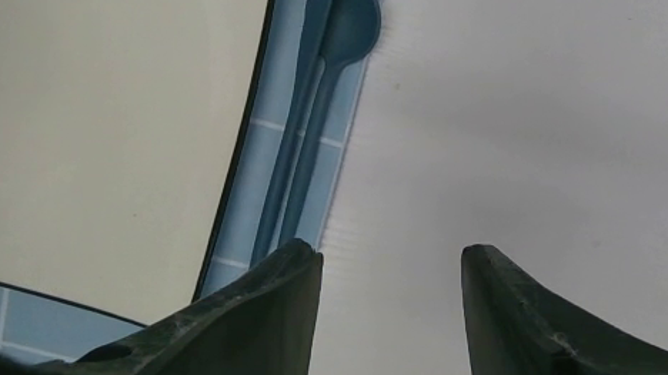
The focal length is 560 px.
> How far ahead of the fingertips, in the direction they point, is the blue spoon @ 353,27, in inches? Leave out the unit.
6.3
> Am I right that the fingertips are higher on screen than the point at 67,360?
yes
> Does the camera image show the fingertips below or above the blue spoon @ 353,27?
below
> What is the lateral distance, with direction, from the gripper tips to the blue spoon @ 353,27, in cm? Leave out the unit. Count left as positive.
+2.1
